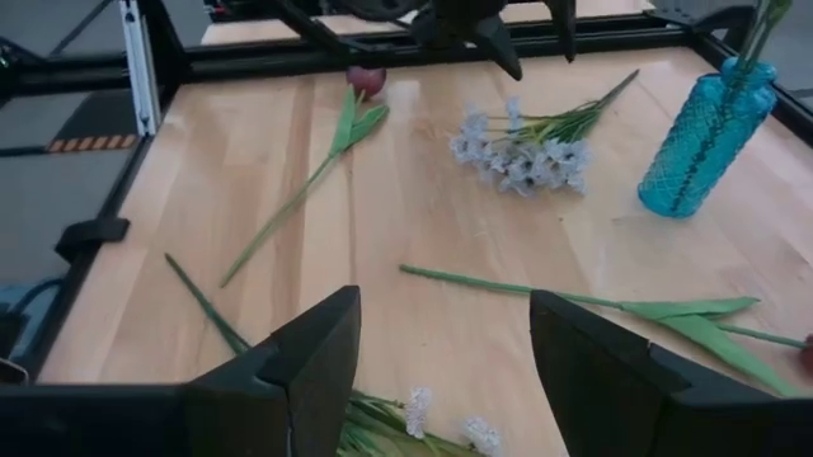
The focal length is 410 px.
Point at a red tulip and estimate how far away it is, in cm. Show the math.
Position in the image: (365, 80)
Opposite edges: (348, 81), (383, 85)
Size in pixels = sqrt((383 - 348)^2 + (85 - 81)^2) = 35 px
Real size: about 4.3 cm
Distance = focal length * real size / size in pixels = 410 * 4.3 / 35 = 50.4 cm
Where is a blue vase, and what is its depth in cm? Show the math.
Position in the image: (729, 103)
Opposite edges: (678, 114), (736, 155)
Size in pixels = sqrt((736 - 678)^2 + (155 - 114)^2) = 71 px
Real size: about 5.4 cm
Distance = focal length * real size / size in pixels = 410 * 5.4 / 71 = 31.2 cm
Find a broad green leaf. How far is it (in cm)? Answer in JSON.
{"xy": [695, 328], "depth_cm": 29.3}
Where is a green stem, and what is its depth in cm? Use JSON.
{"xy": [430, 273], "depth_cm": 34.0}
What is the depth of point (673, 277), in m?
0.333
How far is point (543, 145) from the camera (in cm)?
39.0
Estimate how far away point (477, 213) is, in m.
0.384
